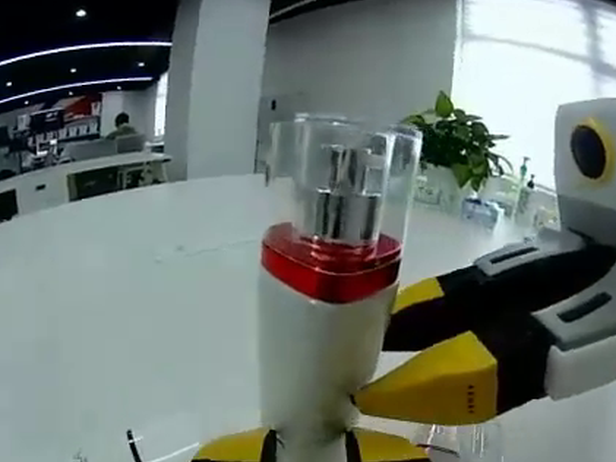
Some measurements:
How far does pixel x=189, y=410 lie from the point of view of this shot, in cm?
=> 16 cm from the camera.
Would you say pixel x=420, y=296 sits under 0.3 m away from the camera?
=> yes
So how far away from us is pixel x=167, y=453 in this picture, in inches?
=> Estimated at 5 in.
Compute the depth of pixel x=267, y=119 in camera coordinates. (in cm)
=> It's roughly 343 cm from the lens.
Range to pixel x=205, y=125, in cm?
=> About 242 cm from the camera.
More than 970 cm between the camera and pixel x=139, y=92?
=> no
